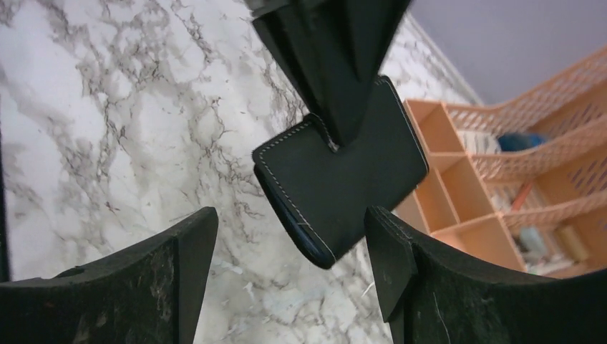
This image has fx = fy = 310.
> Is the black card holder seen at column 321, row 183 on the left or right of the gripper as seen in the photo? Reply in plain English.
The black card holder seen at column 321, row 183 lies to the gripper's right.
